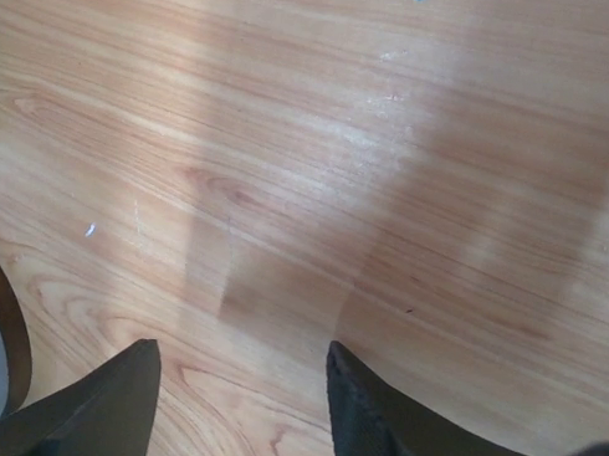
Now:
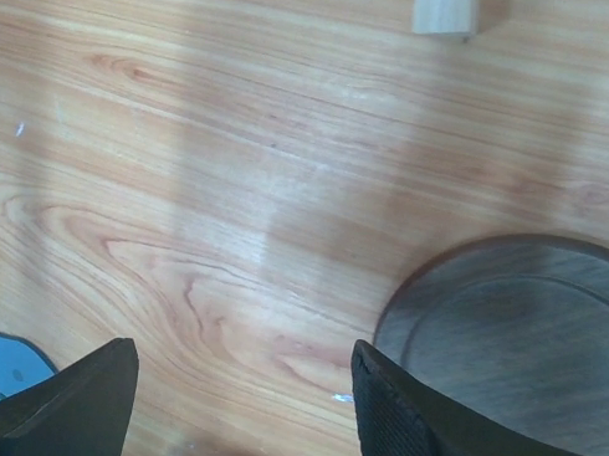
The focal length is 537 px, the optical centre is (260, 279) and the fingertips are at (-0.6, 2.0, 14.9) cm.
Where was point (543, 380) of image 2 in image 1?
out of view
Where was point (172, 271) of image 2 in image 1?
[259, 416]
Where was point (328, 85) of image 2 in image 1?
[495, 256]
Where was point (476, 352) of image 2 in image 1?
out of view
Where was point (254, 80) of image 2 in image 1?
[392, 231]
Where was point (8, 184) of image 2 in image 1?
[71, 284]
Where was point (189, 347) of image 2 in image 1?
out of view
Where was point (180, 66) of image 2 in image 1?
[295, 198]
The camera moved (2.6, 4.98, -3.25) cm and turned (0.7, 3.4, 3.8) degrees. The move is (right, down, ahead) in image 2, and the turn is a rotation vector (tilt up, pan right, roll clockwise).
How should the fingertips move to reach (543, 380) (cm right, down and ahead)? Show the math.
In image 1: out of view, so can't triangulate
Depth by eye ≈ 15.4 cm
Right of the camera = (x − centre x) × depth / focal length = (543 − 260) × 15.4 / 537 = 8.1 cm
Down from the camera = (y − centre y) × depth / focal length = (380 − 279) × 15.4 / 537 = 2.9 cm
Offset = (right, down, depth) − fingertips = (8.1, 2.9, 15.4) − (-0.6, 2.0, 14.9) = (8.7, 0.9, 0.5) cm
Would closing now pinch that exact spot? no
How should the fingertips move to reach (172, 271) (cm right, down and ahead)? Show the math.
In image 1: (259, 416)
Lens distortion: small
Without the rotation = (259, 416) rotated by (-0.7, -3.4, -3.8) degrees = (236, 424)
Disparity in y = 424 − 271 = 153 px
Pixels from centre = 424 − 279 = 145 px
Depth = (focal length × move down − pixels from centre × move ahead) / disparity = (537 × 4.98 − 145 × (-3.25)) / 153 = (2674.26 − (-471.25)) / 153 = 3145.51 / 153 = 20.6 cm
Right of the camera = (x − centre x) × depth / focal length = (172 − 260) × 20.6 / 537 = -3.4 cm
Down from the camera = (y − centre y) × depth / focal length = (271 − 279) × 20.6 / 537 = -0.3 cm
Offset = (right, down, depth) − fingertips = (-3.4, -0.3, 20.6) − (-0.6, 2.0, 14.9) = (-2.8, -2.3, 5.7) cm
Would closing now pinch that exact spot? no
